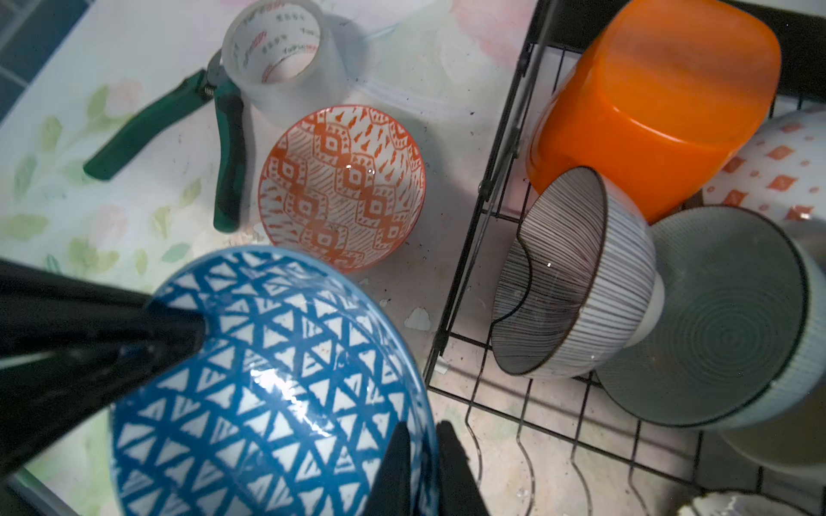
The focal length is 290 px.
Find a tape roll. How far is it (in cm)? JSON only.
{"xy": [279, 52], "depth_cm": 28.7}
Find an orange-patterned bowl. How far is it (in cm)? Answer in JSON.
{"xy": [342, 174], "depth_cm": 24.8}
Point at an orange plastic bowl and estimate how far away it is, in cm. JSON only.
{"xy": [661, 102], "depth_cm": 14.3}
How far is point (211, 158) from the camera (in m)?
0.28
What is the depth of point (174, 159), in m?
0.28
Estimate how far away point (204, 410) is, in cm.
12.1
